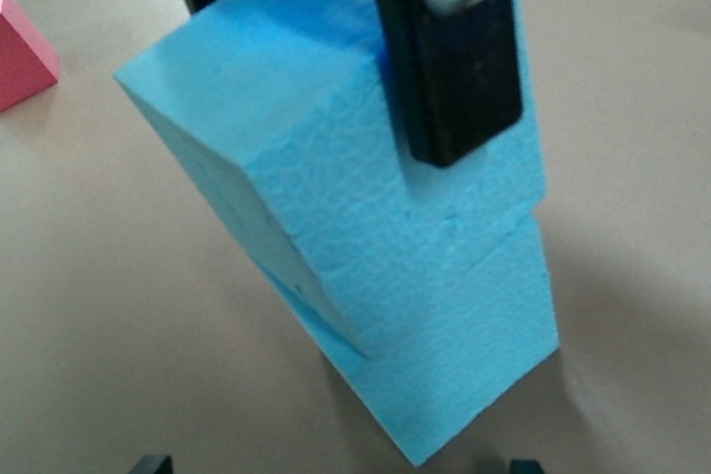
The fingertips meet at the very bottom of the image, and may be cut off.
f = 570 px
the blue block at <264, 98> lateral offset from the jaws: Left by 0.9 centimeters.
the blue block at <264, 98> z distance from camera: 9.4 centimeters.
